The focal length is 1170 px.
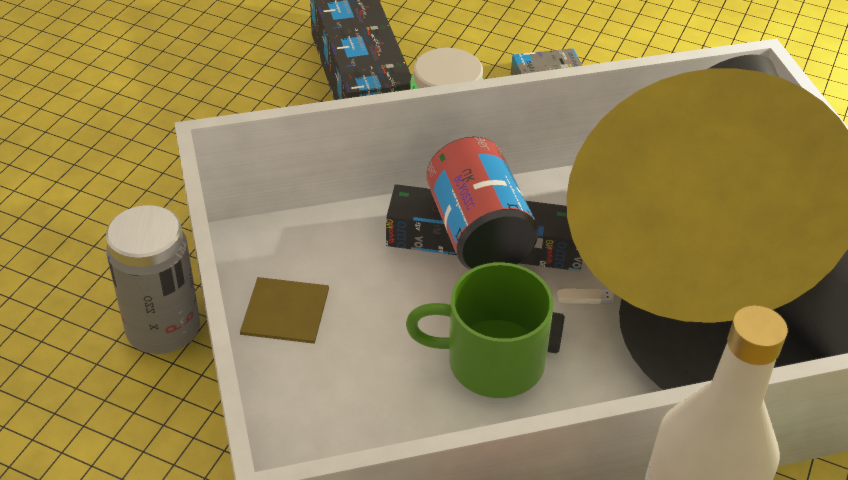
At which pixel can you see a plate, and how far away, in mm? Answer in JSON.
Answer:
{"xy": [712, 194], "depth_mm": 1006}

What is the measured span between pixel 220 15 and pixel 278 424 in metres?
0.605

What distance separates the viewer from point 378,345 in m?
1.027

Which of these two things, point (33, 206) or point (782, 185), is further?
point (33, 206)

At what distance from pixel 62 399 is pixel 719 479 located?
0.554m

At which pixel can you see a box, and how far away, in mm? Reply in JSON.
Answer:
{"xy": [357, 48], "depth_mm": 1232}

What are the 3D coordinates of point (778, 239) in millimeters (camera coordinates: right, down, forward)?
(295, 0, 969)

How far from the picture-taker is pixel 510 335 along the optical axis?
1016 mm

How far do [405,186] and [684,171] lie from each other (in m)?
0.263

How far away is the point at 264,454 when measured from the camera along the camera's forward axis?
94.3 cm

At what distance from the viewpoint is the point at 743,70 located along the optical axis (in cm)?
104.1

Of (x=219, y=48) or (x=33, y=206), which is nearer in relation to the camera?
(x=33, y=206)

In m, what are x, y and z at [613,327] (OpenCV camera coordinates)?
(0.170, 0.079, 1.049)

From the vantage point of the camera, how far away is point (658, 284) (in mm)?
975

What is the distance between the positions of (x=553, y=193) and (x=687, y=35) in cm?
33.7

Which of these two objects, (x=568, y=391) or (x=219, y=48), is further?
(x=219, y=48)

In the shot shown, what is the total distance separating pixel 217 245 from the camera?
1.109 m

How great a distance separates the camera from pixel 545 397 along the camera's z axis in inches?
39.02

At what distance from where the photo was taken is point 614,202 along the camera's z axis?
1027mm
